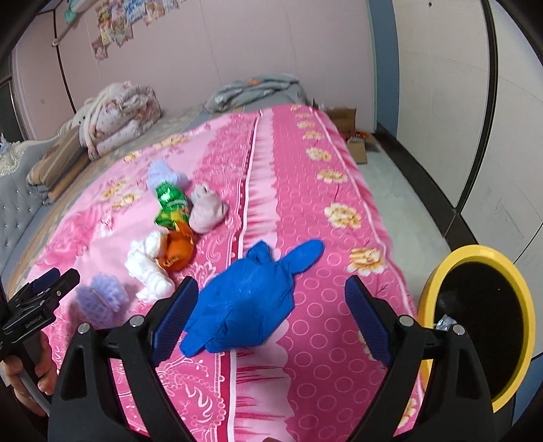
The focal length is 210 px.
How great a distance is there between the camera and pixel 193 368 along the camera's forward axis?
0.468ft

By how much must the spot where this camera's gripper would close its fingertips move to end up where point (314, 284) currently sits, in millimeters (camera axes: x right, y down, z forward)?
(40, 27, 70)

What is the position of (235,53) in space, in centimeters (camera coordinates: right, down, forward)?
(-27.8, -124.8, 117.2)

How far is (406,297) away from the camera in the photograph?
0.18 metres

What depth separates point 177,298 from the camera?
0.09 meters

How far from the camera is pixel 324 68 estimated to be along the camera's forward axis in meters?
1.23

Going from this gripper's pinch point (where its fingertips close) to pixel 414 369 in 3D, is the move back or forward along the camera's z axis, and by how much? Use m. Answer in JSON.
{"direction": "back", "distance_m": 0.088}

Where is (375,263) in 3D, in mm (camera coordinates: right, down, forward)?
(113, 47, 207)

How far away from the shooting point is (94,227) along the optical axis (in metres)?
0.37

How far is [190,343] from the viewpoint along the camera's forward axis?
0.505 ft

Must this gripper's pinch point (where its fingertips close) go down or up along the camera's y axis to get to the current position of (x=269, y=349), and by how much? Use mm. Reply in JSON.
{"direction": "down", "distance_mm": 74}

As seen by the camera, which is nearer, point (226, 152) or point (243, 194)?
point (243, 194)

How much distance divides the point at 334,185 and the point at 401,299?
19.8 cm

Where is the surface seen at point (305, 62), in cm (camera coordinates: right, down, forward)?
(24.0, -117.6, 120.8)

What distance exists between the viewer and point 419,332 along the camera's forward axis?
0.06 meters

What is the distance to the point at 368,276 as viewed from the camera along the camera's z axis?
197 mm

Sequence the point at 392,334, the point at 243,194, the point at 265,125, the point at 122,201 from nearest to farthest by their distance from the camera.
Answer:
the point at 392,334 → the point at 243,194 → the point at 122,201 → the point at 265,125

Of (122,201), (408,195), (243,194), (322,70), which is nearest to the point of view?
(243,194)

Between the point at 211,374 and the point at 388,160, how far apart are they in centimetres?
163.6

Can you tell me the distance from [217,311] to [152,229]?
223 mm

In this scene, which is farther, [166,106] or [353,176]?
[166,106]

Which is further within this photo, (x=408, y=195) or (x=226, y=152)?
(x=408, y=195)

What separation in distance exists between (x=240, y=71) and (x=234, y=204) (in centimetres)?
148.8

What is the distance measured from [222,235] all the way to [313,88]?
1547mm

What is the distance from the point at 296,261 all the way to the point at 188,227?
0.493ft

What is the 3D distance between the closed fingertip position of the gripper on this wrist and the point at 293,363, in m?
0.09

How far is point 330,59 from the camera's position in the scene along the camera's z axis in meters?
1.17
